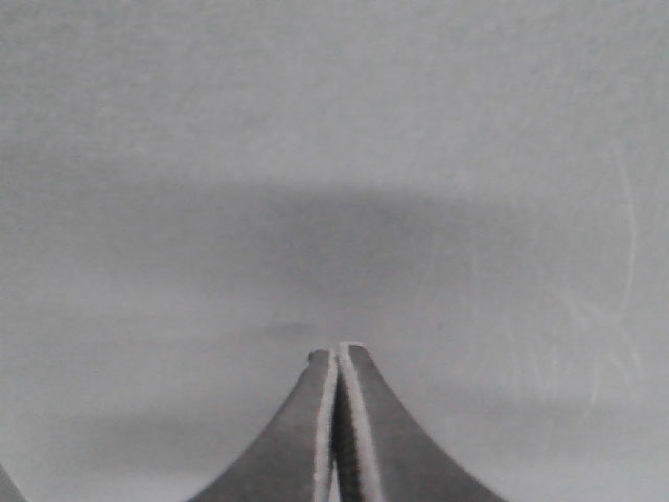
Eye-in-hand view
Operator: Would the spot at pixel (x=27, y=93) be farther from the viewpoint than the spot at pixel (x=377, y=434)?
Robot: Yep
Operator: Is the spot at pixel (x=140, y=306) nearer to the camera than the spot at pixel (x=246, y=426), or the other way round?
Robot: spot at pixel (x=140, y=306)
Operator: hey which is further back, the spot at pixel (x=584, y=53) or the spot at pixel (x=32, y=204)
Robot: spot at pixel (x=32, y=204)
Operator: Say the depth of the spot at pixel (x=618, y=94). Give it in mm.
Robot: 128
